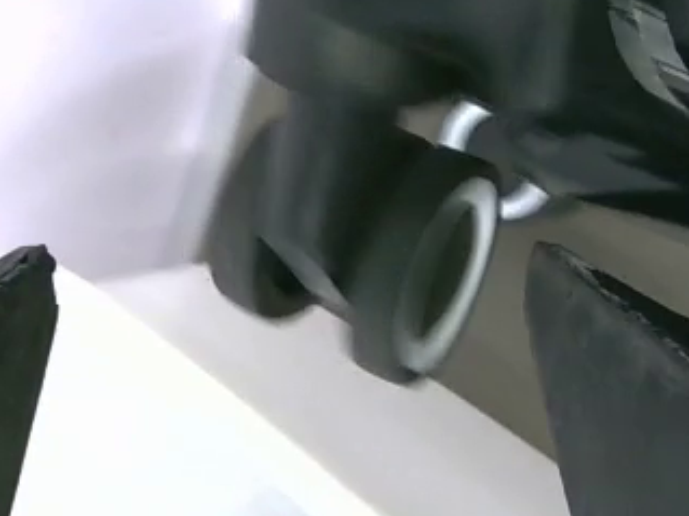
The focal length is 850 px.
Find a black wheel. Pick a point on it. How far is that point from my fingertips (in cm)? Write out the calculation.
Where the fingertips would meet: at (286, 267), depth ≈ 14.9 cm
Black wheel: at (415, 277), depth ≈ 17.0 cm
Ahead = object depth - fingertip depth = 17.0 - 14.9 = 2.1 cm
Right of the fingertips ≈ 2.6 cm
Down from the fingertips ≈ 0.5 cm
Straight-line distance = sqrt(ahead^2 + right^2 + down^2) = sqrt(2.1^2 + 2.6^2 + 0.5^2) = 3.4 cm
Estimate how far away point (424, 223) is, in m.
0.168
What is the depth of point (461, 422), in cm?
36.6
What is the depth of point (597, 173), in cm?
12.1
